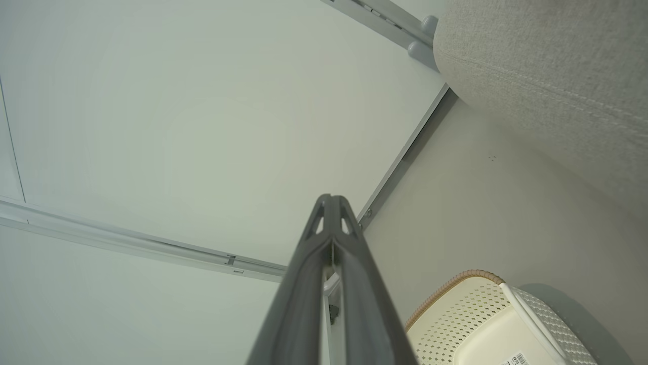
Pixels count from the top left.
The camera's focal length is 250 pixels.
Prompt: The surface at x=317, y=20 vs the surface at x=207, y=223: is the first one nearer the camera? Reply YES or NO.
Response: YES.

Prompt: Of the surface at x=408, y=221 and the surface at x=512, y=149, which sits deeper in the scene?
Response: The surface at x=408, y=221.

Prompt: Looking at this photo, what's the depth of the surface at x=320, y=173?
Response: Roughly 0.861 metres.

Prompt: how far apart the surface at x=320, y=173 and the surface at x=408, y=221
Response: Roughly 0.332 metres.

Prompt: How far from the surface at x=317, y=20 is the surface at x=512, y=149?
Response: Roughly 0.558 metres.

